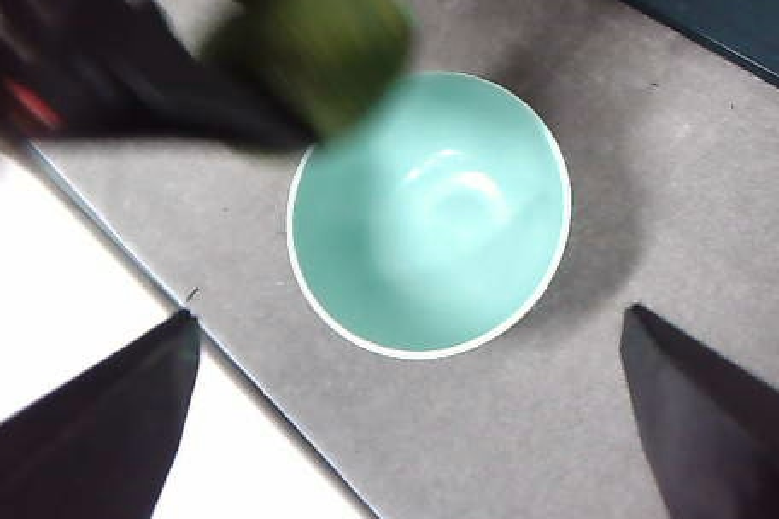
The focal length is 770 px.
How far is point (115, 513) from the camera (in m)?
0.10
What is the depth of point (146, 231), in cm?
41.7
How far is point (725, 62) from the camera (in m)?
0.35
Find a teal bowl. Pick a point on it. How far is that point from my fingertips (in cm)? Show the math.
Where the fingertips would meet: pixel (416, 332), depth ≈ 12.3 cm
Teal bowl: pixel (427, 219), depth ≈ 36.7 cm
Forward = object depth - fingertip depth = 36.7 - 12.3 = 24.4 cm
Right of the fingertips ≈ 0.8 cm
Down from the fingertips ≈ 0.5 cm
Straight-line distance = √(forward² + right² + down²) = √(24.4² + 0.8² + 0.5²) = 24.4 cm
